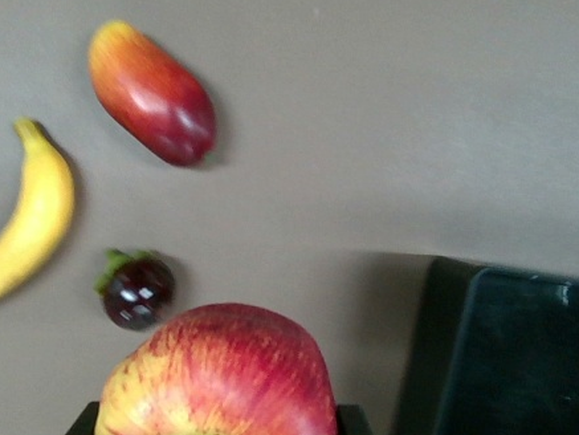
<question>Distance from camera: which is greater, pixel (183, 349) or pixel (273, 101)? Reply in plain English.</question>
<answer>It would be pixel (273, 101).</answer>
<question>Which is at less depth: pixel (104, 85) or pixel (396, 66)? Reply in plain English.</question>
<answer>Pretty sure it's pixel (104, 85).</answer>
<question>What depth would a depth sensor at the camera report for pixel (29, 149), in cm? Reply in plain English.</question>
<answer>The camera is 39.8 cm from pixel (29, 149).</answer>
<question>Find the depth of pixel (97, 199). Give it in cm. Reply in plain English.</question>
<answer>I'd say 42.5 cm.</answer>
